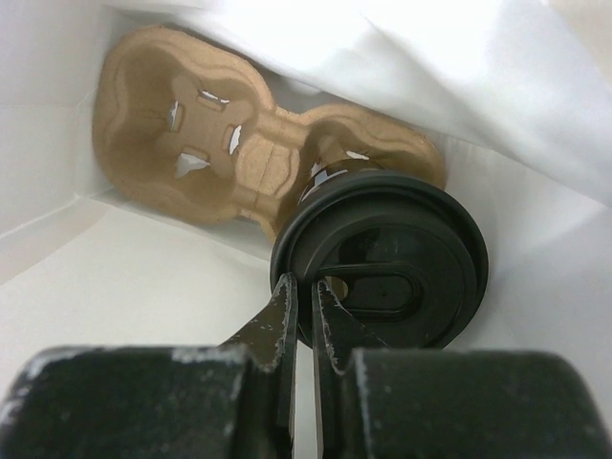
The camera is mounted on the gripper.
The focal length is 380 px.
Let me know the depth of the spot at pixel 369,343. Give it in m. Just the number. 0.082
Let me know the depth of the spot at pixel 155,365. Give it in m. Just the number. 0.033
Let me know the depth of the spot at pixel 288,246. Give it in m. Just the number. 0.154
